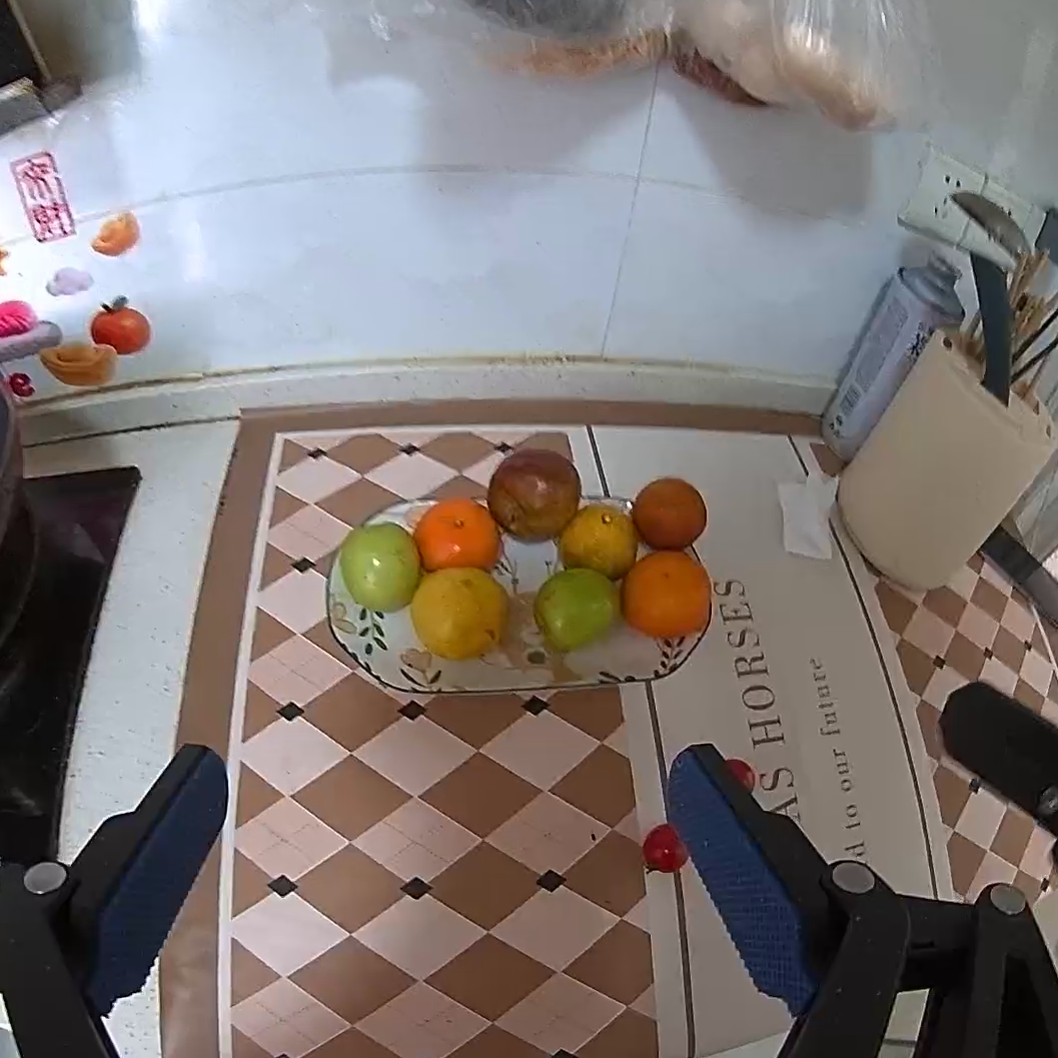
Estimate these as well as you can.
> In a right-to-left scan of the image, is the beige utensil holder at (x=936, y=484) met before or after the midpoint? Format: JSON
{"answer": "before"}
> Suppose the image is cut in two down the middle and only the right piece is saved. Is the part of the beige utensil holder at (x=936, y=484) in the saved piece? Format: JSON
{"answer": "yes"}
